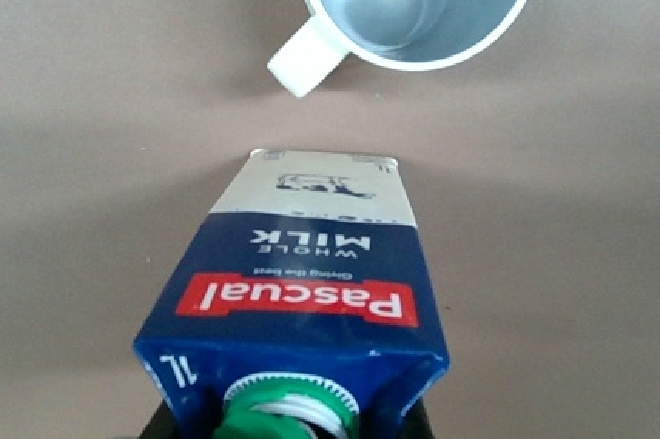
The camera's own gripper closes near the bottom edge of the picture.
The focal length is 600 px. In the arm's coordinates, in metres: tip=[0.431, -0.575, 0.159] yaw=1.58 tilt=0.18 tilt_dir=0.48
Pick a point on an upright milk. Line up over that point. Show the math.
Upright milk: pixel (299, 341)
Spot straight below the gripper: (289, 251)
Error right in the picture: about 0.001 m
Error up in the picture: about 0.044 m (as if seen from straight overhead; perspective puts the point's pixel below the landing spot)
Picture right, in the arm's axes = (cos(yaw), sin(yaw)) = (cos(1.58), sin(1.58)) = (-0.009, 1.000)
Picture up, in the arm's axes = (-sin(yaw), cos(yaw)) = (-1.000, -0.009)
Move = error right * picture right + error up * picture up = 0.001 * (-0.009, 1.000) + 0.044 * (-1.000, -0.009) = (-0.044, 0.001) m
Target = tip + move = (0.431, -0.575) + (-0.044, 0.001) = (0.387, -0.574) m
Distance to move = sqrt((-0.044)^2 + 0.001^2) = 0.044 m
Already lined up (within 0.02 m)? 0.044 >= 0.02, so no
